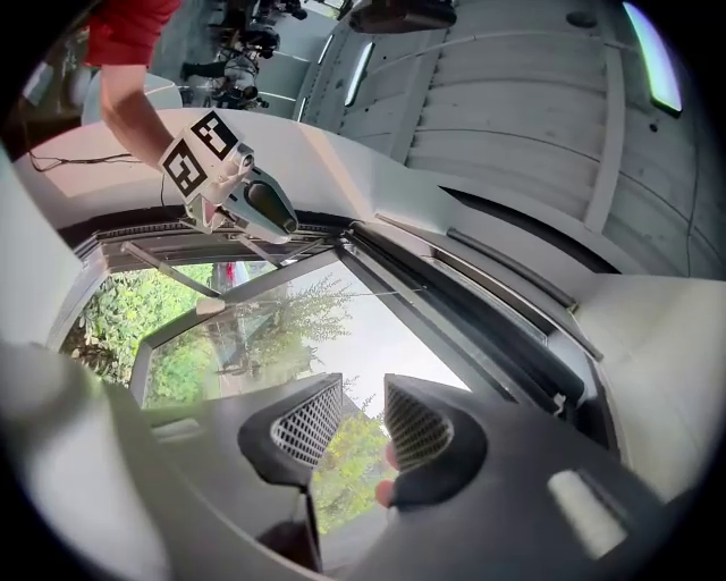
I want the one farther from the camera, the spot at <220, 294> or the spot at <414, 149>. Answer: The spot at <414, 149>
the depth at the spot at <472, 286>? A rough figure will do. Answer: 82 cm
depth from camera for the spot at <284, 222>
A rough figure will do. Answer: 23 cm
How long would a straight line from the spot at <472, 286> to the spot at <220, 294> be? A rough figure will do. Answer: 108 cm
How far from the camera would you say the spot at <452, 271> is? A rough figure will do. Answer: 92 cm
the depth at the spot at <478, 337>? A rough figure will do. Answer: 25 cm
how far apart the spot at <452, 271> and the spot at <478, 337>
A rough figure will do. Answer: 76 cm
